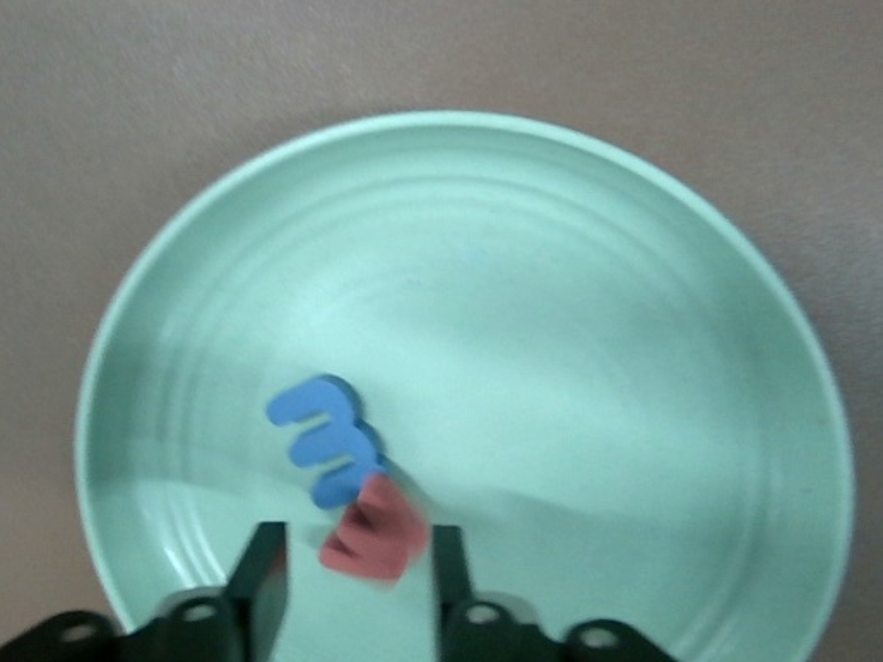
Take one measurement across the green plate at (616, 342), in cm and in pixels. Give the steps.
Real size ≈ 19.2 cm
Edge pixels: (77, 436), (843, 406)
Size in pixels = √((843 − 77)² + (436 − 406)²) = 767 px
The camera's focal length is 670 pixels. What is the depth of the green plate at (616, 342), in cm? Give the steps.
Depth = focal length × real size ÷ size in pixels = 670 × 19.2 ÷ 767 = 16.8 cm
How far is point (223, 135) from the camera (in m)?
0.185
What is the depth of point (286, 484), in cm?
20.0
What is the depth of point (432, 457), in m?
0.192
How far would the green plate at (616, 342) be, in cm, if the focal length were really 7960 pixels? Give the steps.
Depth = focal length × real size ÷ size in pixels = 7960 × 19.2 ÷ 767 = 199.3 cm
